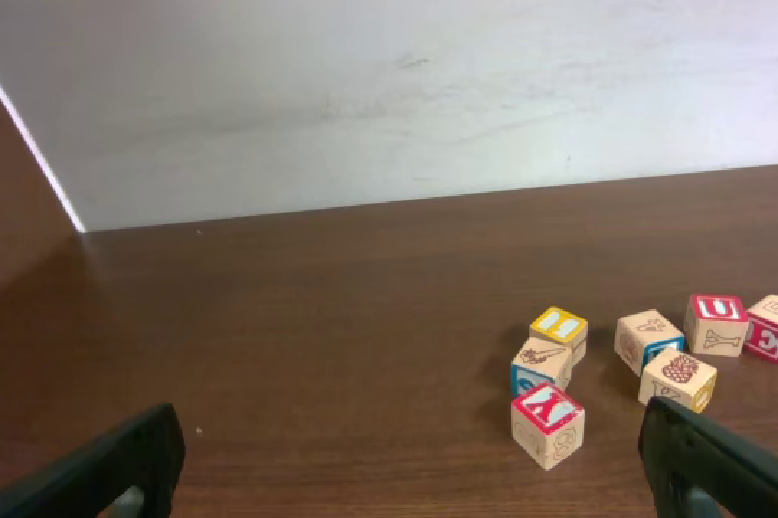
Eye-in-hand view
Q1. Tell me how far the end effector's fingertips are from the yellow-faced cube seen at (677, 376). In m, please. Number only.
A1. 0.241

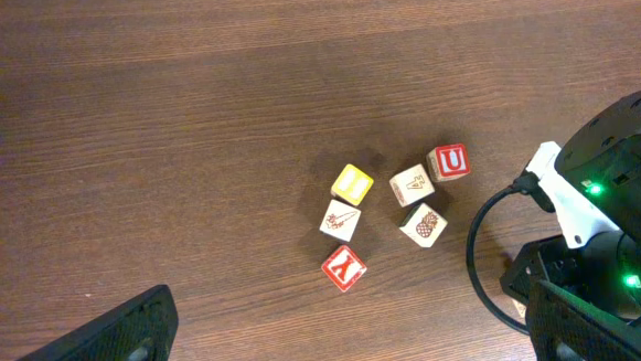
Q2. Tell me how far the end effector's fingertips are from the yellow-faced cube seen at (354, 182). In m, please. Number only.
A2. 0.245

